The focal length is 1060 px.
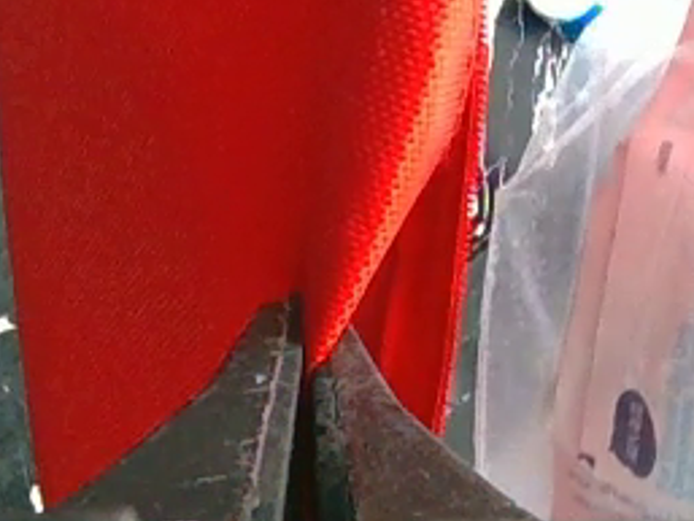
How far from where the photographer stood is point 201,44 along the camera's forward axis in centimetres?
14.1

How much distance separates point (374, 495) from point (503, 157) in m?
0.42

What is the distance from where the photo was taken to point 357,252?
124mm

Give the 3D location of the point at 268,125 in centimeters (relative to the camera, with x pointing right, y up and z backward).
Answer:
(-1.0, 1.7, -13.5)

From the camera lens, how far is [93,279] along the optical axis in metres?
0.17

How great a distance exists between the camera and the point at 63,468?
0.657 feet

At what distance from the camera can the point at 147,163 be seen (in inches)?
6.15

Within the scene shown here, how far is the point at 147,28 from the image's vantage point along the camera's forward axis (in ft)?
0.48

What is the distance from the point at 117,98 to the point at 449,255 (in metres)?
0.06

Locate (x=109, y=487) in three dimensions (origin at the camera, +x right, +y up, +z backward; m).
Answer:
(-0.019, -0.018, -0.086)

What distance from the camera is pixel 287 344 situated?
0.13m

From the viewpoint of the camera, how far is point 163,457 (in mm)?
92

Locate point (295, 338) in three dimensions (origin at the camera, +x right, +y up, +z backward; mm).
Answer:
(-6, -10, -134)

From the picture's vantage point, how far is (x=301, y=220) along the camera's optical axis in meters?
0.13
